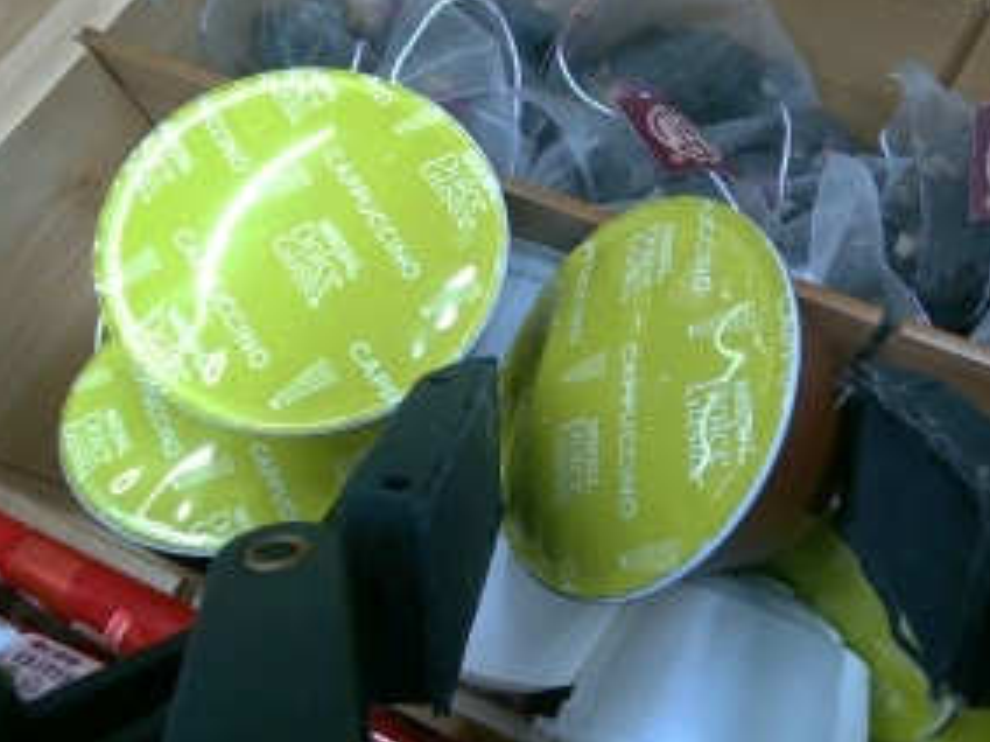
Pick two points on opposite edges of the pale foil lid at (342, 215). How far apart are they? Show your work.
Actual span ≈ 5.2 cm
Endpoints: (145, 366), (459, 127)
Span in pixels = √((459 − 145)² + (366 − 127)²) = 395 px
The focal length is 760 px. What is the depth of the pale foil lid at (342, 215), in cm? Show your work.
Distance from the camera = focal length × actual span / span in pixels = 760 × 5.2 / 395 = 10.0 cm
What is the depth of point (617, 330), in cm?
9.1
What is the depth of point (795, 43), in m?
0.15
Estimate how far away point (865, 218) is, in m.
0.13
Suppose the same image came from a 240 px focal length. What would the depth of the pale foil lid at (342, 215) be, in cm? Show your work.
Distance from the camera = focal length × actual span / span in pixels = 240 × 5.2 / 395 = 3.2 cm
